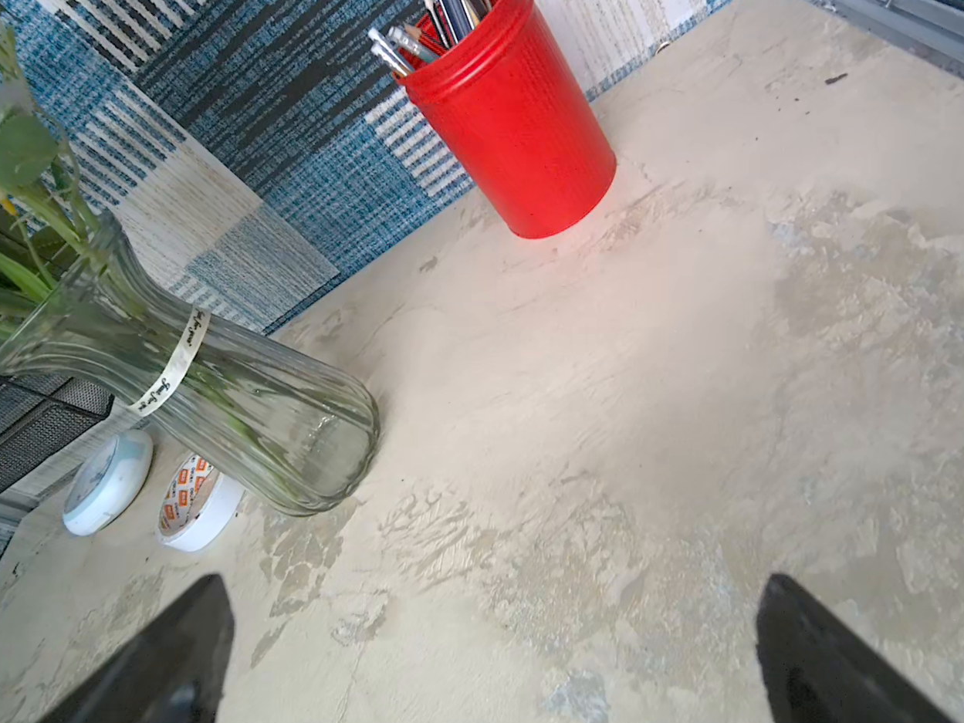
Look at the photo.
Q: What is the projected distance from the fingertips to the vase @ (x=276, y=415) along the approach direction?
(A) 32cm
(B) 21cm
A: B
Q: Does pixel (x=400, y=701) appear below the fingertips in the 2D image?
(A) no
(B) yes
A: B
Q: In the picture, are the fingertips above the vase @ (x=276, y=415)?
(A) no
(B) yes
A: A
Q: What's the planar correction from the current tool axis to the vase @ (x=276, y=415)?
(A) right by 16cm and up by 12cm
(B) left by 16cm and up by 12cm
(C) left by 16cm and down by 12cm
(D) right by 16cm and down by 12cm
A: C
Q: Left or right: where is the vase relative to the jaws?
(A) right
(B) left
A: B
